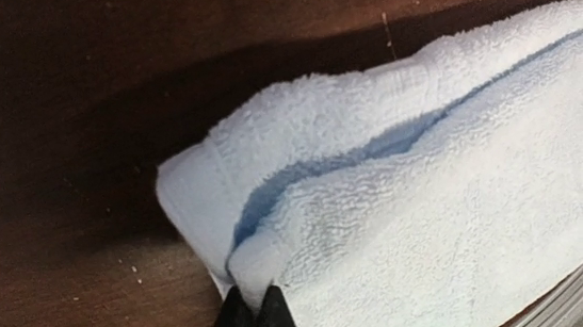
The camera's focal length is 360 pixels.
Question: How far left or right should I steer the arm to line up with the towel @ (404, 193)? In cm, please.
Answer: 4.7 centimetres to the right

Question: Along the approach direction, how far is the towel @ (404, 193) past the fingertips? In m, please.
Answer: Approximately 0.022 metres

